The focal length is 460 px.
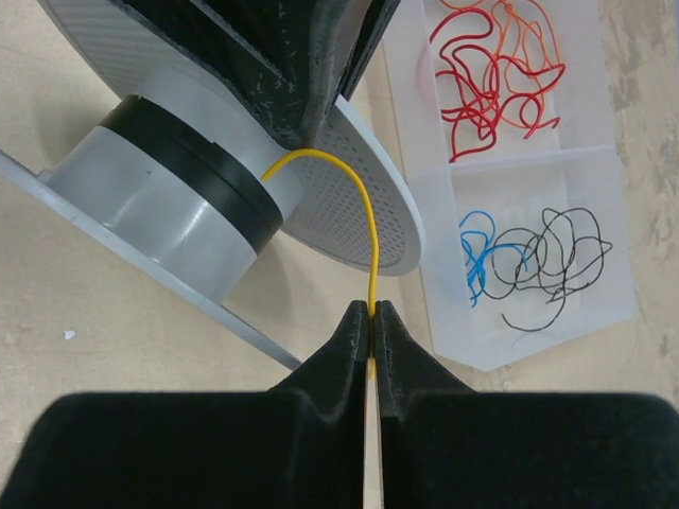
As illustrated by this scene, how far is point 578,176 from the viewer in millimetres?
396

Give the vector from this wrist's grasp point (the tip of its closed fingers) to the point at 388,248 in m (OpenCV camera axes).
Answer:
(0.009, -0.020, 0.031)

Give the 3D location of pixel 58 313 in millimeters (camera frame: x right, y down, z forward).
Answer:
(-159, 34, 273)

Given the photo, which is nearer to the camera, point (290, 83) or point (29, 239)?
point (290, 83)

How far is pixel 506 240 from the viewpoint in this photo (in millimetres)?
383

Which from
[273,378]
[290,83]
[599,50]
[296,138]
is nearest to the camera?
[290,83]

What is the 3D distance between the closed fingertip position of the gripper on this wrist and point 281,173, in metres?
0.06

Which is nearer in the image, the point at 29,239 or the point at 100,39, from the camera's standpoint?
the point at 100,39

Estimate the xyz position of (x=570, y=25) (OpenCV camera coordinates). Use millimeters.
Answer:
(197, -196, 379)

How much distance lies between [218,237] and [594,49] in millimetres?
364

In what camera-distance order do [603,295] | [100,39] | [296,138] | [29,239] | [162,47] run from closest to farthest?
[296,138] → [162,47] → [100,39] → [29,239] → [603,295]

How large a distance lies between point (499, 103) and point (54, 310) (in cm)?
35.2

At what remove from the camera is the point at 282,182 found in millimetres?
168

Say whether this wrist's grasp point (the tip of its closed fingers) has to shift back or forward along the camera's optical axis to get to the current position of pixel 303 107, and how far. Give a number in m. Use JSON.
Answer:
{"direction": "back", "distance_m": 0.040}

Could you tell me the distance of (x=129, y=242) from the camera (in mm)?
142

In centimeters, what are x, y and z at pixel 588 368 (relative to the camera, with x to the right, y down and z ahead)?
(24.2, 11.1, 42.7)

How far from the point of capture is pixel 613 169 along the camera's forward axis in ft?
1.19

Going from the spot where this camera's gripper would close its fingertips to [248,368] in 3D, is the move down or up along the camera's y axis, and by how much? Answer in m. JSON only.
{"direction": "down", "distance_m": 0.058}

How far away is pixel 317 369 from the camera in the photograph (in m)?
0.09

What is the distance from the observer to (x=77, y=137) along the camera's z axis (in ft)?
0.91

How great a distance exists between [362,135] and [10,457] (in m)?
0.27

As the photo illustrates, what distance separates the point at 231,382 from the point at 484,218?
23.3 centimetres

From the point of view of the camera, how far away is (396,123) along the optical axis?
35.1 cm

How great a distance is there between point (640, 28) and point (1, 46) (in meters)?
0.55

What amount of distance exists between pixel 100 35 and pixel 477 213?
28.8 centimetres

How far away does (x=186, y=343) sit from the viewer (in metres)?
0.30

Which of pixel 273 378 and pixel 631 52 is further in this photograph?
pixel 631 52
